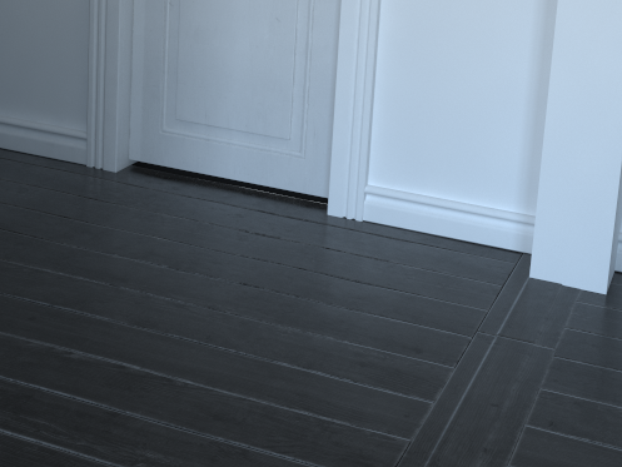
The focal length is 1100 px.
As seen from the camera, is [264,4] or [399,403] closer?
[399,403]

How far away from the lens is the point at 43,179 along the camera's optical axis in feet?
12.5

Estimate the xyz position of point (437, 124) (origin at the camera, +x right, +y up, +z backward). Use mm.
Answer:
(394, 335, -3428)

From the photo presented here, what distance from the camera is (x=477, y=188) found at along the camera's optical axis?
11.3ft

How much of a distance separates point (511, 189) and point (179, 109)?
1.19 meters

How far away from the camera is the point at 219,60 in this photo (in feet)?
12.2

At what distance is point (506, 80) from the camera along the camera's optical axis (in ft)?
10.8

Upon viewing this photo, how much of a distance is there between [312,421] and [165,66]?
1.68 meters

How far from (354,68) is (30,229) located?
3.59 feet

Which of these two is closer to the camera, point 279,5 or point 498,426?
point 498,426

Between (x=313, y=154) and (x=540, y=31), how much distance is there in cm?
89

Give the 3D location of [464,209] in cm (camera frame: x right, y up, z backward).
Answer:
(48, 7, -346)

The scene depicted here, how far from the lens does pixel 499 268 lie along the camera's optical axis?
3.33 m

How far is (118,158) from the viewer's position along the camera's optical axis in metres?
3.92

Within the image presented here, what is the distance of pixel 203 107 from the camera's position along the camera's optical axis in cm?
380

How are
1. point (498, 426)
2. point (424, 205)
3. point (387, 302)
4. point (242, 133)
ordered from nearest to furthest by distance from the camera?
1. point (498, 426)
2. point (387, 302)
3. point (424, 205)
4. point (242, 133)

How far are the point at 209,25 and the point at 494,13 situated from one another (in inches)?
39.5

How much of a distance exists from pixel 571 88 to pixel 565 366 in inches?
29.9

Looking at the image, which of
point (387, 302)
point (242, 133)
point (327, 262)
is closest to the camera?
point (387, 302)

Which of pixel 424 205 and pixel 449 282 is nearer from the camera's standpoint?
pixel 449 282

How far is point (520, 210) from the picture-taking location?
342 centimetres

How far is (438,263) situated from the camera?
334cm

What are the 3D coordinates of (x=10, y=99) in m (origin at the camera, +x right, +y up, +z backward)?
(-1.09, 0.48, -4.04)
